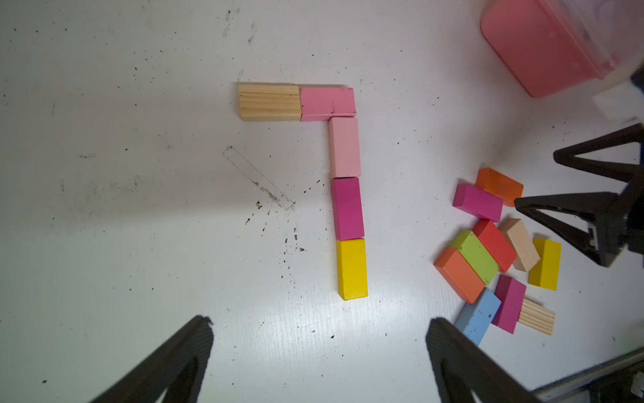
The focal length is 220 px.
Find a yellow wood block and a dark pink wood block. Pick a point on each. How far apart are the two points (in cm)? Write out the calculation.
Yellow wood block: at (352, 268), depth ~ 23.6 cm
Dark pink wood block: at (347, 208), depth ~ 23.8 cm
Gap across the image ~ 5.9 cm
Depth gap = 23.8 - 23.6 = 0.2 cm
Distance = sqrt(gap across the image**2 + depth gap**2) = sqrt(5.9**2 + 0.2**2) = 5.9 cm
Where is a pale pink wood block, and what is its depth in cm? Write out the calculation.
Pixel: (345, 147)
Edge pixels: (342, 117), (346, 177)
Span in pixels = sqrt((346 - 342)**2 + (177 - 117)**2) = 60 px
Real span ~ 6.1 cm
Depth = focal length * real span / span in pixels = 220 * 6.1 / 60 = 22.4 cm
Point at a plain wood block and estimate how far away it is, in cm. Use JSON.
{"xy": [269, 102], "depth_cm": 22.4}
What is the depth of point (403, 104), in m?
0.274
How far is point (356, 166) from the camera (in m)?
0.241
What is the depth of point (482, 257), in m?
0.271
